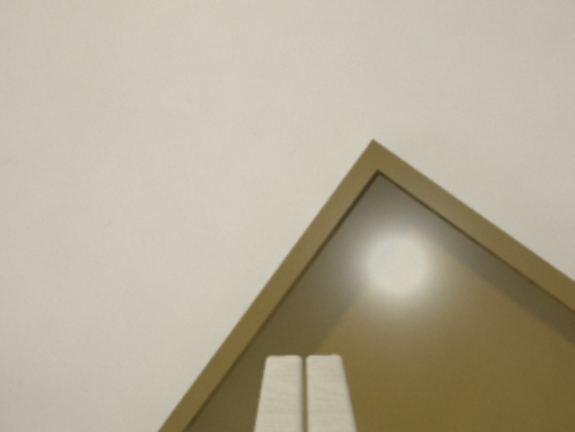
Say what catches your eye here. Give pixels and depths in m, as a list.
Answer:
- tray (438, 378): 0.157 m

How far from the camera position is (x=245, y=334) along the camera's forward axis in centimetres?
15.5

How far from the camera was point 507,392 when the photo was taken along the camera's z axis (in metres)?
0.153

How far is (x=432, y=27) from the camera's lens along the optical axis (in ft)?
0.536

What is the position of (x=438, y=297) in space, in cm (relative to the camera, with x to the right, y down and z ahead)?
(4.8, 2.6, 15.8)

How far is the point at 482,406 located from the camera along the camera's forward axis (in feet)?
0.507

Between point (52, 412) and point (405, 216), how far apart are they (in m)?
0.151

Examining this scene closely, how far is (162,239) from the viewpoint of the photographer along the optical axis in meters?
0.182

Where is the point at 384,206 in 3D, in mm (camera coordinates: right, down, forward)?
(32, -3, 162)

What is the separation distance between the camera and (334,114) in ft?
0.557

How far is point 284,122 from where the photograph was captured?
0.173 metres

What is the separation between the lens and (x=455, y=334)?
0.514ft
